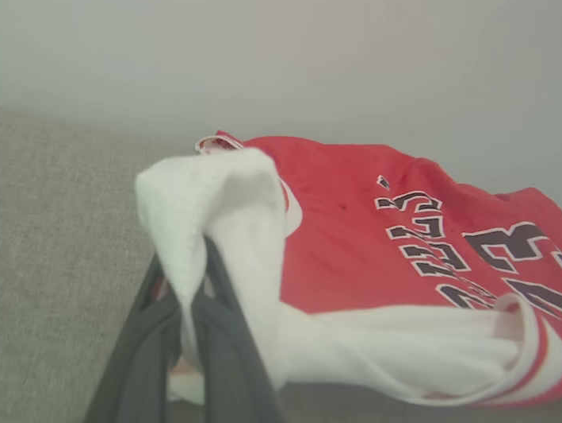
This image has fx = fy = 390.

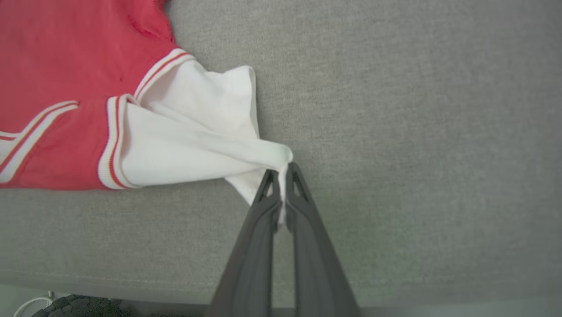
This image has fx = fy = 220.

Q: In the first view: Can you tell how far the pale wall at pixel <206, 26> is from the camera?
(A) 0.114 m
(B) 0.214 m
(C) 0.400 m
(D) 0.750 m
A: (C) 0.400 m
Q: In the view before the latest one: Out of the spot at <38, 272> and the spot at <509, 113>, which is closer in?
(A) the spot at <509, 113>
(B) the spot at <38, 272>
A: (B) the spot at <38, 272>
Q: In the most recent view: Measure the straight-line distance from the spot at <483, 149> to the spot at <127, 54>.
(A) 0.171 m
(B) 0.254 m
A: (B) 0.254 m
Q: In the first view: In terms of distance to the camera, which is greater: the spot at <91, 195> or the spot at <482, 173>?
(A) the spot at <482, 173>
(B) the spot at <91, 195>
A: (A) the spot at <482, 173>
